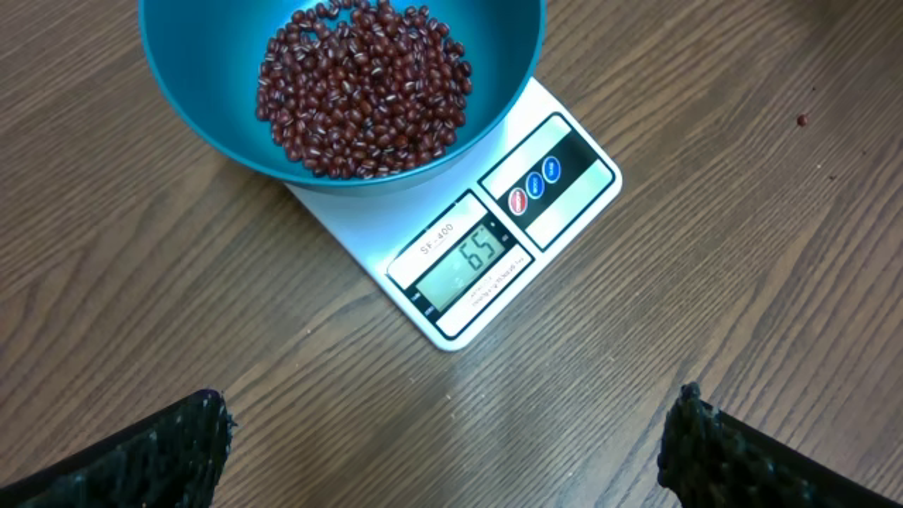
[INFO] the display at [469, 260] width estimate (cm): 2.0
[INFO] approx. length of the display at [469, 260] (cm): 5.2
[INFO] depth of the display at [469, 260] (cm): 25.8
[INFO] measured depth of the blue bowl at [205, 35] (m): 0.214
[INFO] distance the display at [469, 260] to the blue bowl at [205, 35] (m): 0.170
